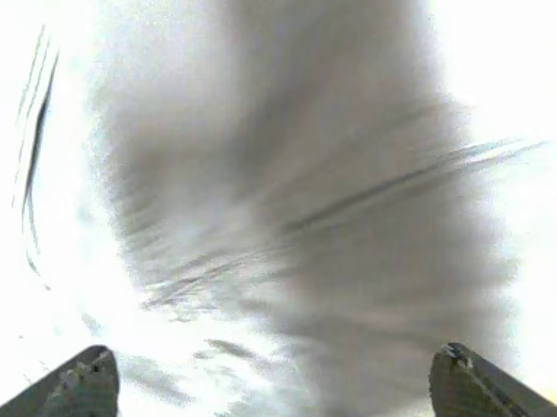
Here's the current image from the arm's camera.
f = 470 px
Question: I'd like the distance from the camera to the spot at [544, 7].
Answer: 307 mm.

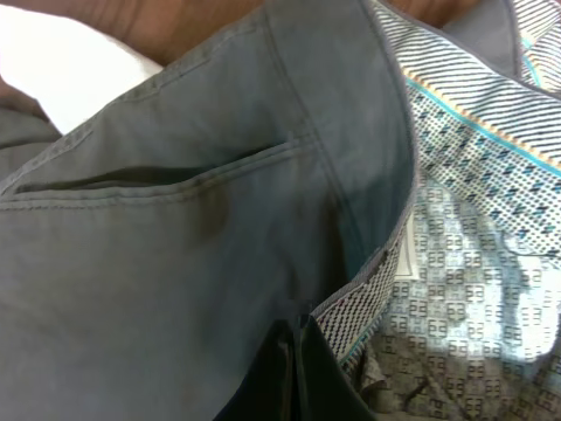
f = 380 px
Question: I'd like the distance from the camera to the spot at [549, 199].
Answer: 115 mm.

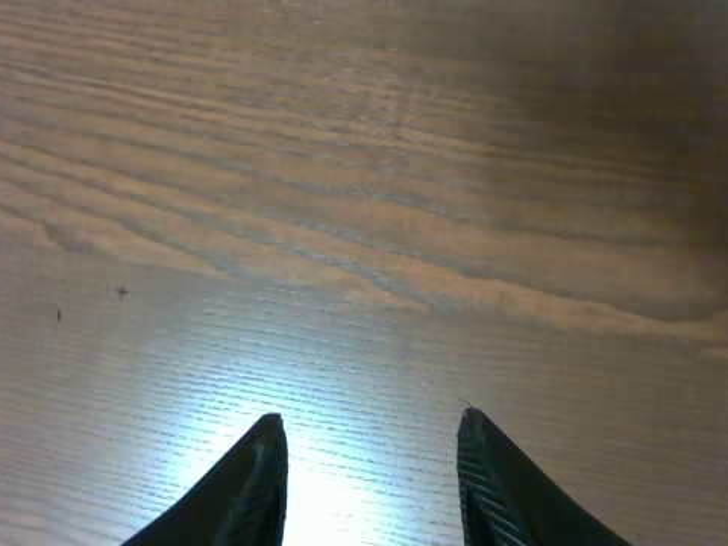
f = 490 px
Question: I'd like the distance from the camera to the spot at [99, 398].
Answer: 264 mm.

